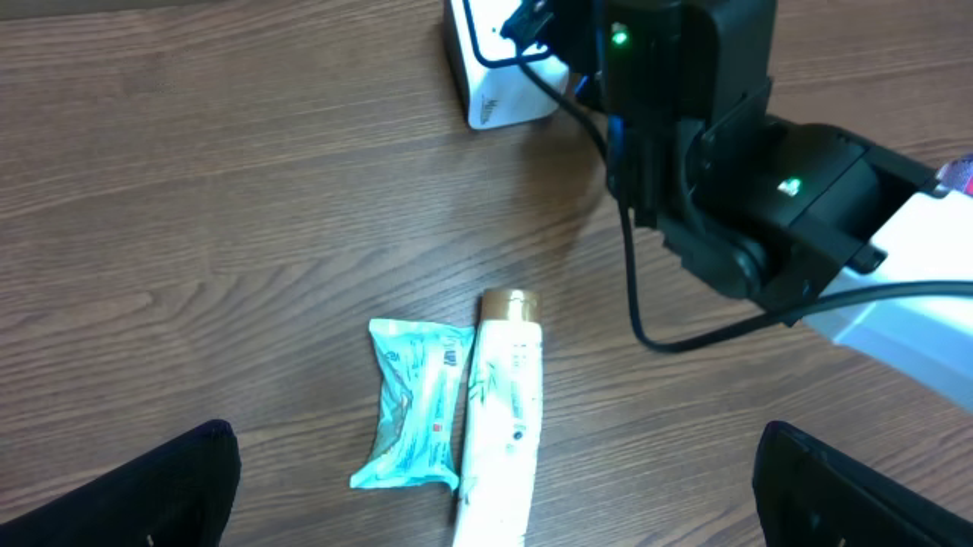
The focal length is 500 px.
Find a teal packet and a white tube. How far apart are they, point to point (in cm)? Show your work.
Teal packet: pixel (420, 348), depth ≈ 38.1 cm
White tube: pixel (505, 373), depth ≈ 36.9 cm
Difference in the image plane ≈ 6.7 cm
Depth difference = 38.1 − 36.9 = 1.2 cm
Total distance = √(difference in the image plane² + depth difference²) = √(6.7² + 1.2²) = 6.8 cm
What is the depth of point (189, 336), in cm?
38.5
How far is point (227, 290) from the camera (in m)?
0.40
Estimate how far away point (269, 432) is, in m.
0.38
